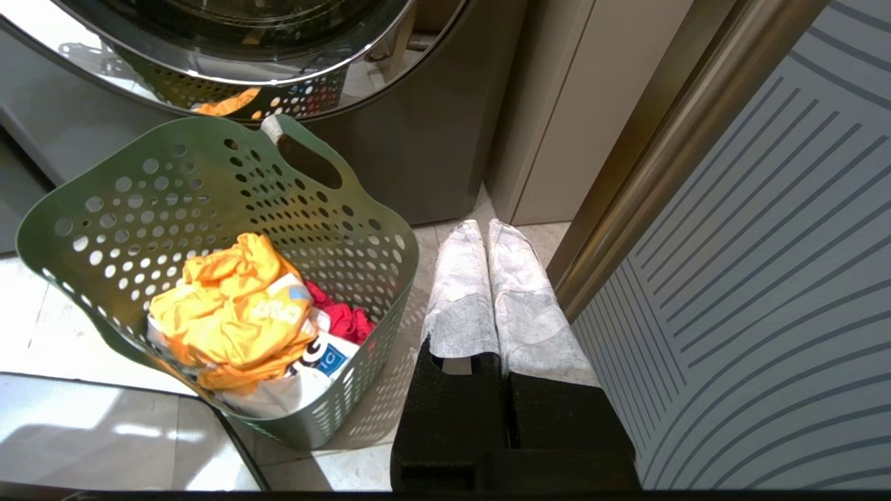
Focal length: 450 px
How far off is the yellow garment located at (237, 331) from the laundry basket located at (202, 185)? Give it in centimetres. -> 21.6
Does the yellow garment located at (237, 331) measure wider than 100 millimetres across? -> Yes
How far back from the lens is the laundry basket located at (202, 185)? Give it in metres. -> 0.646
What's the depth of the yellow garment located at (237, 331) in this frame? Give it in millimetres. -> 621
